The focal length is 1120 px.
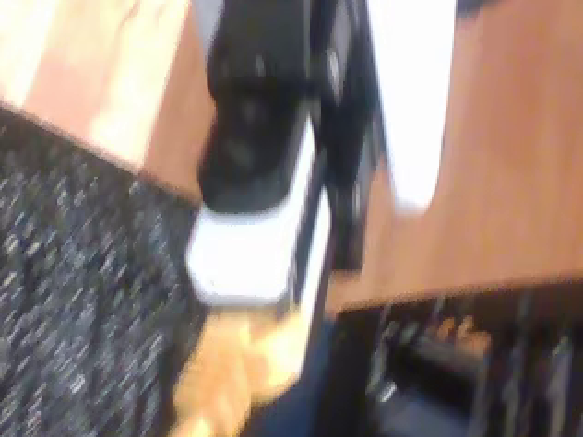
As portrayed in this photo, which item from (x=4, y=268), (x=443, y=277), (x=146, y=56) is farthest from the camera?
(x=443, y=277)

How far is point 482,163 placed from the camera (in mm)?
2118

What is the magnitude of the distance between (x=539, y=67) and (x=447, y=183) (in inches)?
14.85

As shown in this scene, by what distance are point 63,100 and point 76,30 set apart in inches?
1.80

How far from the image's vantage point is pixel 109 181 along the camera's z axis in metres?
0.603

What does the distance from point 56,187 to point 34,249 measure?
36 mm

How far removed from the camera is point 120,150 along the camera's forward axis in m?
0.684

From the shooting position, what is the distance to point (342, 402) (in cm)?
69.7

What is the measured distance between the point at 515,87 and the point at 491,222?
0.917ft

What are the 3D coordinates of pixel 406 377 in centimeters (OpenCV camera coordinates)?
(6.8, 9.4, 67.1)

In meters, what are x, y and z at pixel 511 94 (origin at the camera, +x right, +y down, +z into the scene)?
(0.423, -0.238, 2.195)

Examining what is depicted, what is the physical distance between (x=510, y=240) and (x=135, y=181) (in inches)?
63.58

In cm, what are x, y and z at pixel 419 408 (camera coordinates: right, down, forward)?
(7.4, 11.0, 65.3)

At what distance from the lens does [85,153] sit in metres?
0.597

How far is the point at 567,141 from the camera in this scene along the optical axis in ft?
7.536

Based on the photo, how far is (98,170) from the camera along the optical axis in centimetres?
59.9

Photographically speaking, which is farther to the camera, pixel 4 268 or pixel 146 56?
pixel 146 56

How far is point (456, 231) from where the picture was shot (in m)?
2.050

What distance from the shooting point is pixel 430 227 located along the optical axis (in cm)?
200.6

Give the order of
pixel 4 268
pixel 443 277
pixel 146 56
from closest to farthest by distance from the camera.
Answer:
pixel 4 268
pixel 146 56
pixel 443 277

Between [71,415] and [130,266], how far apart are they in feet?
0.280
